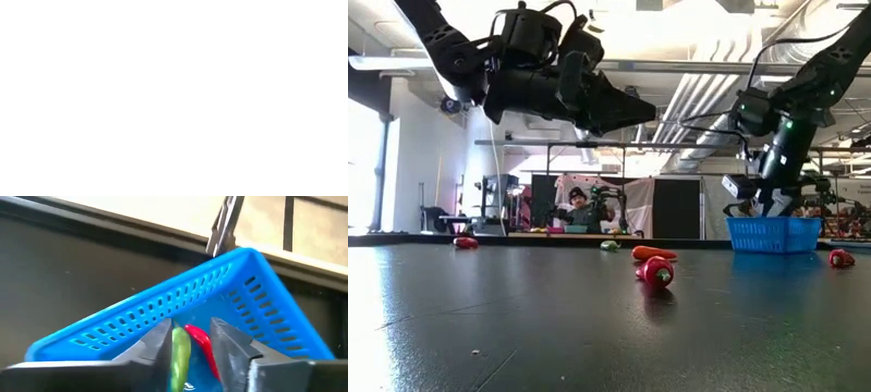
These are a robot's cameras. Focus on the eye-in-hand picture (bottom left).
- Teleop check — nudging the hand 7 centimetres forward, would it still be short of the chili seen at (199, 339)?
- No.
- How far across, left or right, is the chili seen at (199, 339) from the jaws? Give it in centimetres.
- 0.8 centimetres right.
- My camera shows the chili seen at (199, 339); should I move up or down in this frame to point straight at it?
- Down.
